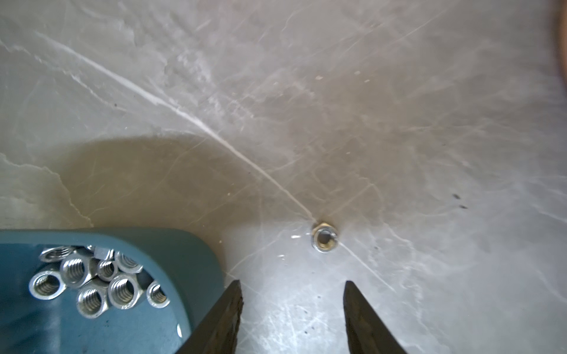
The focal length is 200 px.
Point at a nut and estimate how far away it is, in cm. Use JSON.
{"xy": [77, 268], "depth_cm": 15.4}
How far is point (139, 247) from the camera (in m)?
0.096
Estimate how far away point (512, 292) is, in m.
0.144
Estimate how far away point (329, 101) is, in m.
0.156
